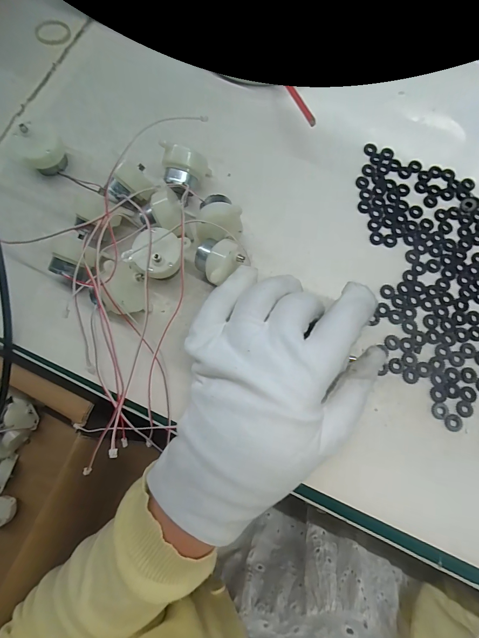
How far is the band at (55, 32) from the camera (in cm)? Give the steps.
Edge pixels: (34, 32), (71, 32)
Real size ≈ 3.3 cm
Apparent size = 71 - 34 = 37 px
Focal length ≈ 320 px
Distance from the camera = focal length × real size / apparent size = 320 × 3.3 / 37 = 28.5 cm
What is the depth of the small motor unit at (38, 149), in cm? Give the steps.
Edge pixels: (18, 125), (63, 171)
Real size ≈ 4.9 cm
Apparent size = √((63 - 18)² + (171 - 125)²) = 64 px
Distance from the camera = focal length × real size / apparent size = 320 × 4.9 / 64 = 24.5 cm
